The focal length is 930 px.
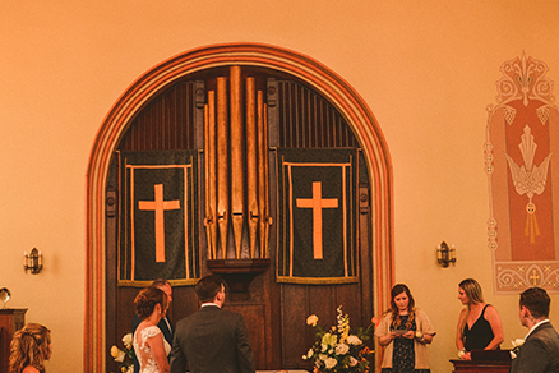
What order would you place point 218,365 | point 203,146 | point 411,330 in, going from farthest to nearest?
point 203,146, point 411,330, point 218,365

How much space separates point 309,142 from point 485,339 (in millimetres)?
2830

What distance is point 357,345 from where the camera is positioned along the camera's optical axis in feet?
26.5

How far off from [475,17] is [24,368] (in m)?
5.97

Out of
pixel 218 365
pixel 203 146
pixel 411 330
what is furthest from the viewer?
pixel 203 146

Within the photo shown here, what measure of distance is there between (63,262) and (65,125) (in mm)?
1323

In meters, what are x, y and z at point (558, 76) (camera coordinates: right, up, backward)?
(2.74, 1.08, -9.31)

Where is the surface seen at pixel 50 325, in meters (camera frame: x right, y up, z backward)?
(-2.14, -1.29, -8.59)

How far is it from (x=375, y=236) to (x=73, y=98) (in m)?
3.25

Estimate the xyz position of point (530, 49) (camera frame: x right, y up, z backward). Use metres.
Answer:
(2.47, 1.35, -9.34)

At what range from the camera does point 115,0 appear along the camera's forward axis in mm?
9157

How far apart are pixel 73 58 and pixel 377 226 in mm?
3400

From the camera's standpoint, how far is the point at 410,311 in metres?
7.91

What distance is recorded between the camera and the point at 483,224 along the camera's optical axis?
902cm

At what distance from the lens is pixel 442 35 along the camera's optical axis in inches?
366

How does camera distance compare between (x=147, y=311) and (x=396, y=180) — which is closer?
(x=147, y=311)

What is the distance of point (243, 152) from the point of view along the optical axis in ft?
30.1

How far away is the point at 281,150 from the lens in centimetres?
938

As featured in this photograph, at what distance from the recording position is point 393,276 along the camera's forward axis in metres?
8.96

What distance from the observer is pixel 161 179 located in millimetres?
9254

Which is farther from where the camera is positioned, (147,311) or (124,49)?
(124,49)

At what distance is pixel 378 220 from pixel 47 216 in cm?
321

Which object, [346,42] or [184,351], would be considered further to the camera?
[346,42]
